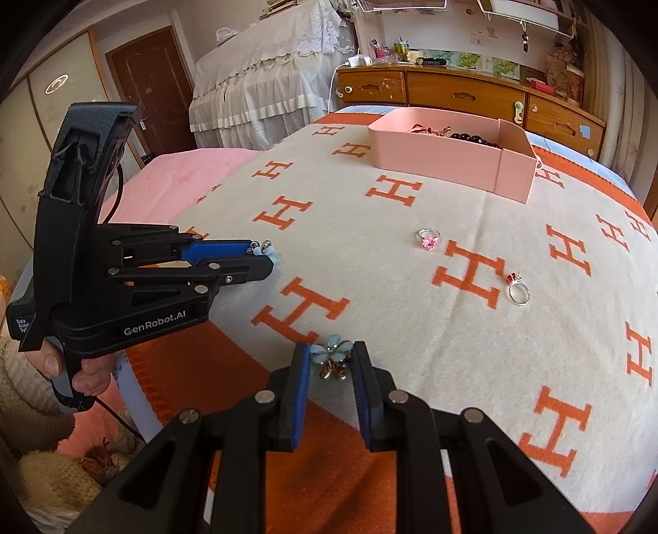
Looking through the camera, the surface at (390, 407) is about 7.3cm away.
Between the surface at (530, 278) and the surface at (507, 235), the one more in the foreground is the surface at (530, 278).
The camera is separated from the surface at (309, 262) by 18.2cm.
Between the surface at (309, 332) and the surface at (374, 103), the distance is 116.0cm.
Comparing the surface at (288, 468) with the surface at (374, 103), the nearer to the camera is the surface at (288, 468).
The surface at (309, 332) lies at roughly 14.5cm from the camera.
